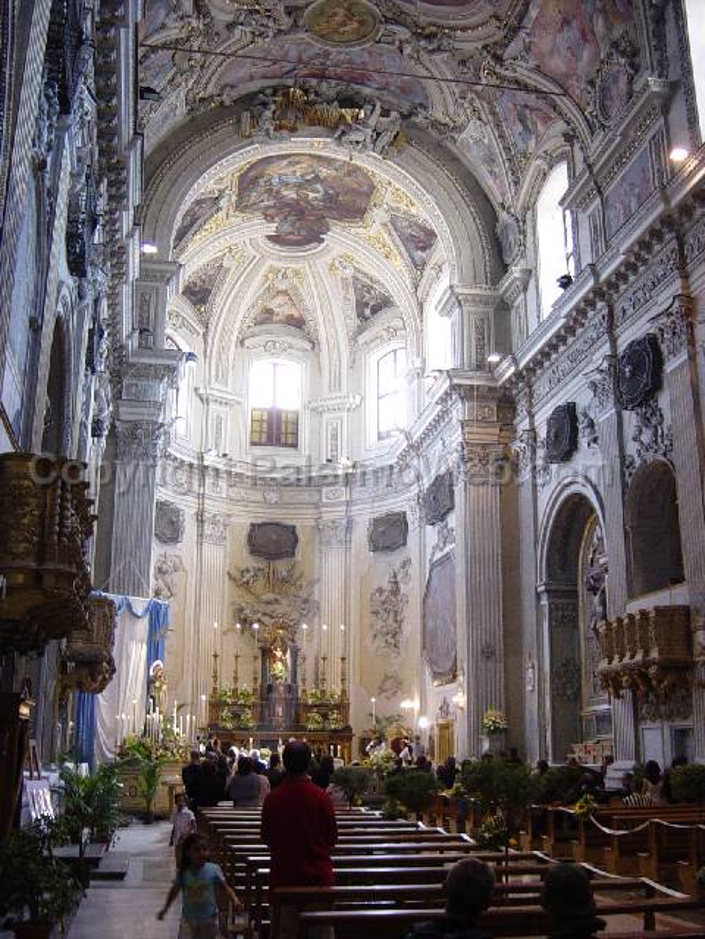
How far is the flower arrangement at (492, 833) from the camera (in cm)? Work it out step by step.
Edge pixels: (497, 812), (497, 850)
True size ≈ 33.2 cm
Size in pixels = 850 - 812 = 38 px
Focal length ≈ 1050 px
Depth = focal length × true size / size in pixels = 1050 × 33.2 / 38 = 917.4 cm
